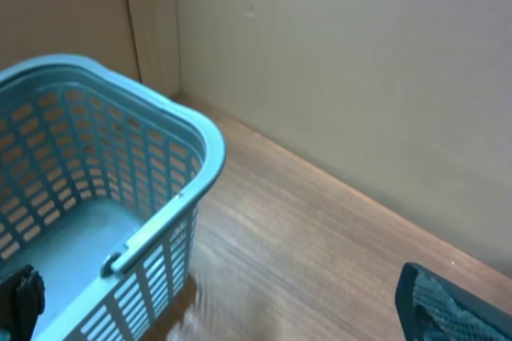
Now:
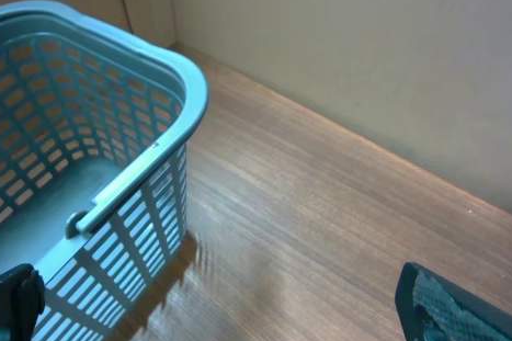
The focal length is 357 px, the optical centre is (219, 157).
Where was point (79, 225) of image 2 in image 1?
[114, 265]
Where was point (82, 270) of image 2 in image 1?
[104, 308]
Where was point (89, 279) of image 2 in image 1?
[107, 317]
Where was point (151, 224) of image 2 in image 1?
[164, 266]
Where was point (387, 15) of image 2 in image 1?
[377, 83]
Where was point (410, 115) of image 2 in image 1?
[397, 171]
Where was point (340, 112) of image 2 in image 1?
[333, 164]
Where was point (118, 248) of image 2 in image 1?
[135, 288]
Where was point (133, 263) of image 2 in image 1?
[143, 303]
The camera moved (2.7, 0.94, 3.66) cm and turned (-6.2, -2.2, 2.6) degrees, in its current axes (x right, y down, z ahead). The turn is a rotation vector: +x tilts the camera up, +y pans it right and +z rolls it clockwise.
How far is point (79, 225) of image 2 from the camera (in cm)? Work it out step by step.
Match in image 1: (114, 265)
Lens distortion: small
With the camera's turn undone = (114, 265) rotated by (6.2, 2.2, -2.6) degrees = (135, 227)
Parallax in x = 135 − 79 = 56 px
Pixels from centre = 135 − 219 = -84 px
Depth = (focal length × move right − pixels from centre × move ahead) ÷ parallax = (357 × 2.7 − (-84) × 3.66) ÷ 56 = (963.9 − (-307.44)) ÷ 56 = 1271.34 ÷ 56 = 22.7 cm
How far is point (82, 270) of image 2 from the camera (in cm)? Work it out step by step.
Match in image 1: (104, 308)
Lens distortion: small
With the camera's turn undone = (104, 308) rotated by (6.2, 2.2, -2.6) degrees = (129, 267)
Parallax in x = 129 − 82 = 47 px
Pixels from centre = 129 − 219 = -90 px
Depth = (focal length × move right − pixels from centre × move ahead) ÷ parallax = (357 × 2.7 − (-90) × 3.66) ÷ 47 = (963.9 − (-329.4)) ÷ 47 = 1293.3 ÷ 47 = 27.5 cm
